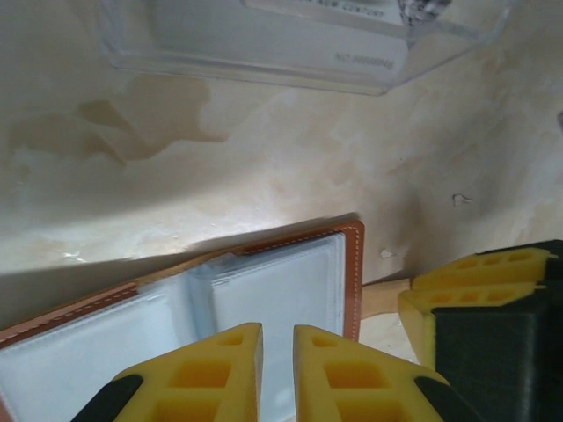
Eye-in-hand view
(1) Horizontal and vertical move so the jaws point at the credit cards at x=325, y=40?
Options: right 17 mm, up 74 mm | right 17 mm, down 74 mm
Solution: right 17 mm, up 74 mm
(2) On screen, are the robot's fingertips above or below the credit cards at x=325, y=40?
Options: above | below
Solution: below
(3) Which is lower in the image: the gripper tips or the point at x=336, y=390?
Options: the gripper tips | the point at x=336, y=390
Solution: the point at x=336, y=390
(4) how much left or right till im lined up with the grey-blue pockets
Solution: Left 2 mm
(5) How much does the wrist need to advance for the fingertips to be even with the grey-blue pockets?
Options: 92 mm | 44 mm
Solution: 44 mm
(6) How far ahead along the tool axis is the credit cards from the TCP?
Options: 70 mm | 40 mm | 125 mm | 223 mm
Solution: 70 mm
